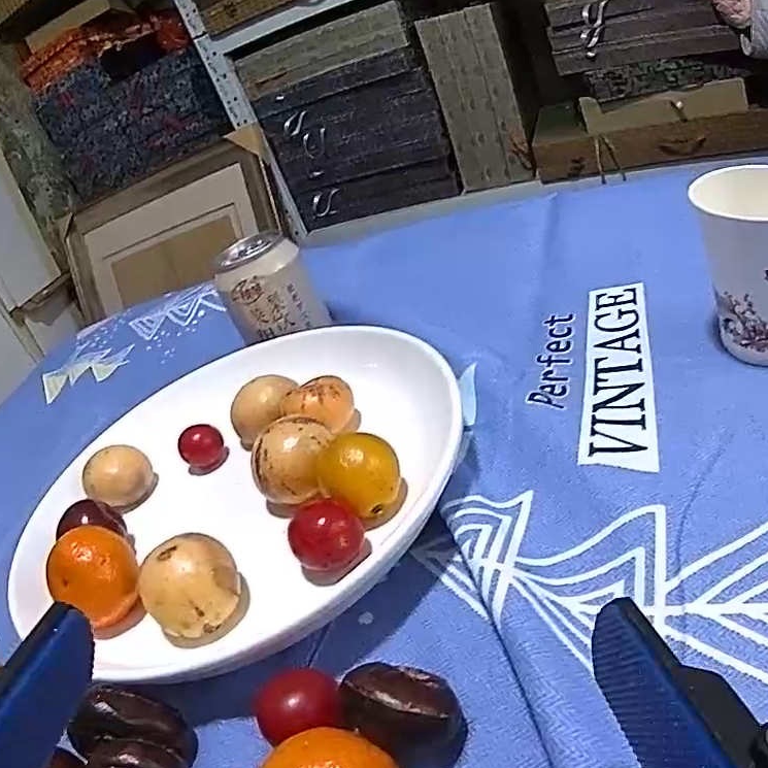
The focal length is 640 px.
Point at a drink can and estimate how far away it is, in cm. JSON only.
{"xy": [263, 293], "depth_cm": 41.2}
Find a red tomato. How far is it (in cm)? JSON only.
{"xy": [294, 704], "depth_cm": 19.6}
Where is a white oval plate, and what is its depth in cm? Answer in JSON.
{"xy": [425, 365], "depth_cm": 32.4}
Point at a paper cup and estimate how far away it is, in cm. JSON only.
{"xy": [761, 262], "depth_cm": 23.0}
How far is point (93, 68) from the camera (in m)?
1.372
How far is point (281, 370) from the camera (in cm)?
40.6
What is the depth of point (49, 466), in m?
0.481
